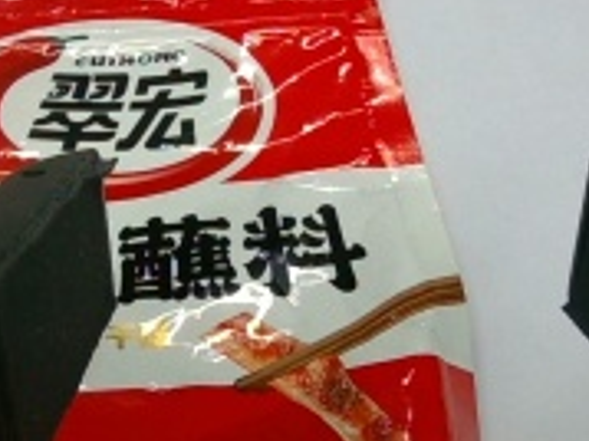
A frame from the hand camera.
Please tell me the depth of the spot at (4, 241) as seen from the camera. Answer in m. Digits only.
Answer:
0.08
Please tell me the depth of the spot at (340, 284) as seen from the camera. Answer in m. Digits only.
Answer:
0.15
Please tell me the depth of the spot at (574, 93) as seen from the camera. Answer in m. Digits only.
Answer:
0.21
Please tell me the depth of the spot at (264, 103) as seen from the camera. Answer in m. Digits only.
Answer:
0.19
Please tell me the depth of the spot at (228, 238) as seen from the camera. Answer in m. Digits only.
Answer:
0.16
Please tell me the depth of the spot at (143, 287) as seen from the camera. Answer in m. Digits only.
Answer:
0.15
